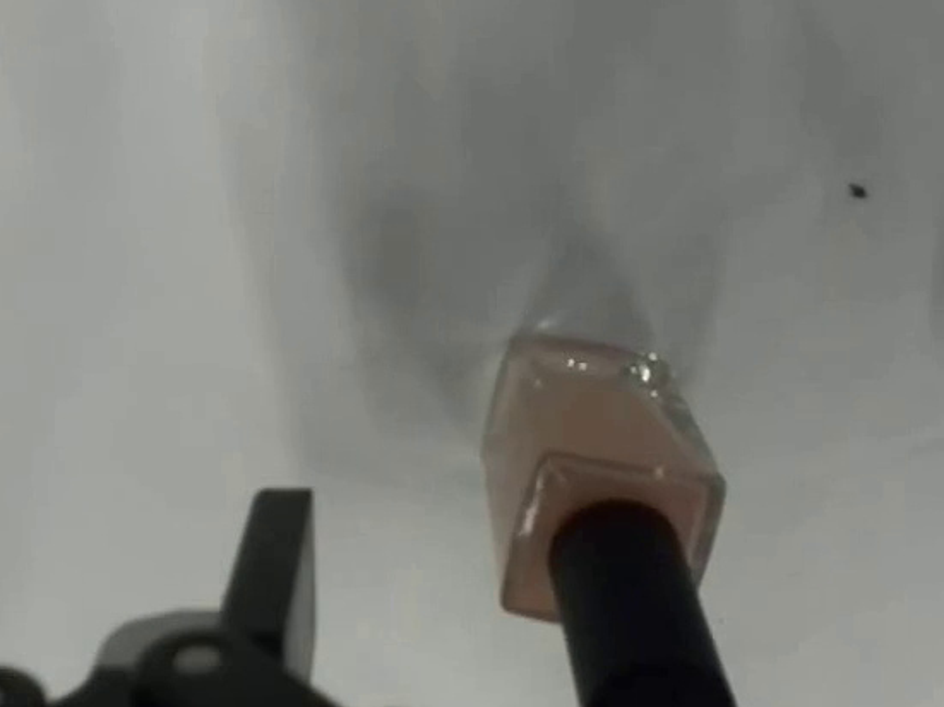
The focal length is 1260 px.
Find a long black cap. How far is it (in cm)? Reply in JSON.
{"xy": [645, 653], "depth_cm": 13.8}
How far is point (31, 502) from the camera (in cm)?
21.9
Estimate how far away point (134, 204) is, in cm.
19.8
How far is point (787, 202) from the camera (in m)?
0.20
